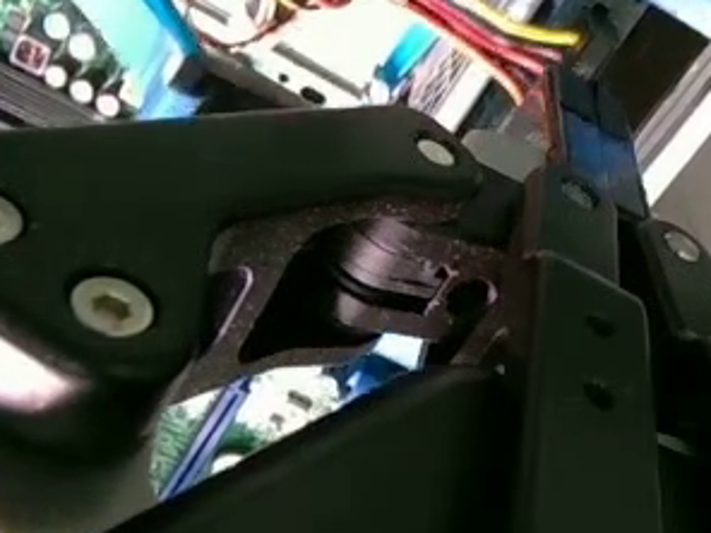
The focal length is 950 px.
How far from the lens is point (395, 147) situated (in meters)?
0.109

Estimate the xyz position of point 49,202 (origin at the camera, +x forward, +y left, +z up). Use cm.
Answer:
(8.1, 2.4, 0.5)

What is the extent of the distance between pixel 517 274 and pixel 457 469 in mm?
28

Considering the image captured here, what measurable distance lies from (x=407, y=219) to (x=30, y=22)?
25.0cm

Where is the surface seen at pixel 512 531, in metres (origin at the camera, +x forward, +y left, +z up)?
(0.067, -0.011, -0.019)

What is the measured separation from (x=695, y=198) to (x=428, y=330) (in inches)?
8.08

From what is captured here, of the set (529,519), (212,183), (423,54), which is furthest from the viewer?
(423,54)

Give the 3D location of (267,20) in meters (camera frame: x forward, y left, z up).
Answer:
(0.303, 0.027, 0.078)

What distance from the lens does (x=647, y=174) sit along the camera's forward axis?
17.2 cm

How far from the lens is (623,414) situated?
0.082 meters

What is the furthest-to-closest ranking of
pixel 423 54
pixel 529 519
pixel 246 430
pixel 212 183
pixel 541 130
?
pixel 246 430
pixel 423 54
pixel 541 130
pixel 212 183
pixel 529 519

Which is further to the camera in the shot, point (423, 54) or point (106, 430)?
point (423, 54)

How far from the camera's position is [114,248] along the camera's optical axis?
8.0 centimetres

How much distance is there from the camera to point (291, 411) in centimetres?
40.1

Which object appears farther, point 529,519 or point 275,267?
point 275,267

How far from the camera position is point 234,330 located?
100 mm

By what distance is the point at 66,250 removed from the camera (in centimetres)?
7.8

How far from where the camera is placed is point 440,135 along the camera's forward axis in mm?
117

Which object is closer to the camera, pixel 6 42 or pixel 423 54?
pixel 423 54

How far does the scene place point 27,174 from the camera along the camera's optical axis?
83mm

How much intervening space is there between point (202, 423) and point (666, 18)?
0.296 meters
